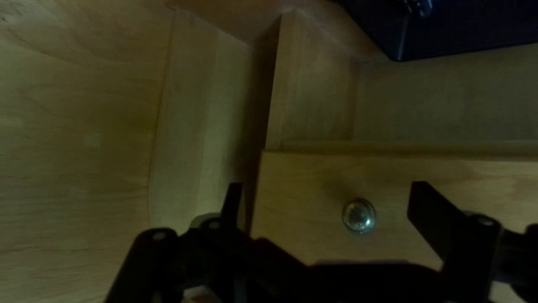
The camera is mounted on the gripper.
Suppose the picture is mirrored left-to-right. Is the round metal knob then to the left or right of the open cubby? Right
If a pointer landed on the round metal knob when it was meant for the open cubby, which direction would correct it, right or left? Right
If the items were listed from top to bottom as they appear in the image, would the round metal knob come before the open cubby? No
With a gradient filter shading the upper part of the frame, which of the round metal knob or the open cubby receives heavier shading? The open cubby
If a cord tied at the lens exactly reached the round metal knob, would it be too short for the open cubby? Yes
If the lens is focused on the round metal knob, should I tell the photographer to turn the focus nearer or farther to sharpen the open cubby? Farther
